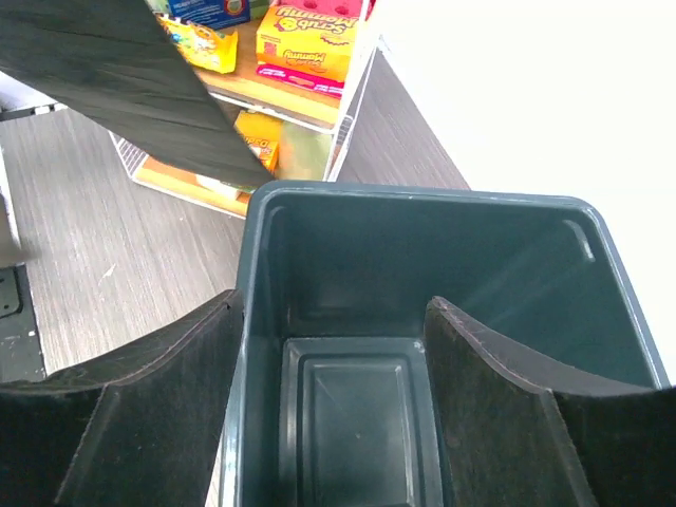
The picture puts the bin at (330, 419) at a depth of 0.548 meters.
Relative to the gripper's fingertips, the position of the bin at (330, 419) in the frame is lower.
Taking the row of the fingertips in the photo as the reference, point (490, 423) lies below it.
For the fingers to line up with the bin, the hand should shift 0.010 meters left.
